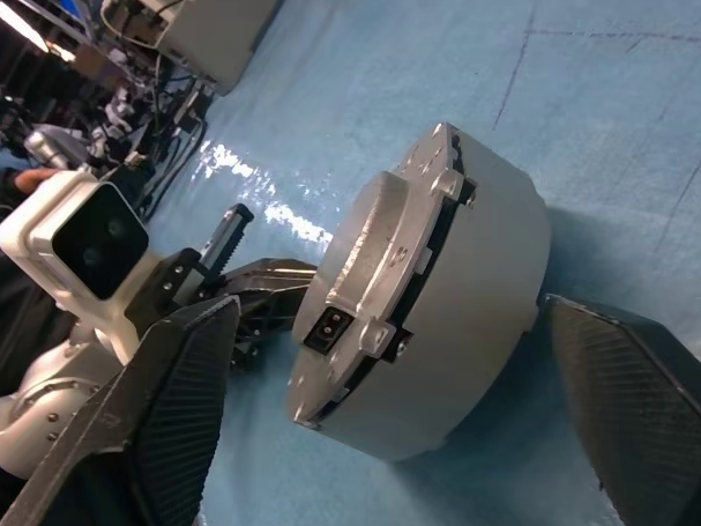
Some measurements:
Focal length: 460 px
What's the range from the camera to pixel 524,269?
Looks like 4.1 inches.
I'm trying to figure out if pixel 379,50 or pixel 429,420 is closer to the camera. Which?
Pixel 429,420 is closer to the camera.
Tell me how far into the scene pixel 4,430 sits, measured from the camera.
It's 9.7 inches away.
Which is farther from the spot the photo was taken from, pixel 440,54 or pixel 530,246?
I'd go with pixel 440,54.
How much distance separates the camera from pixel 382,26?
12.9 inches from the camera.
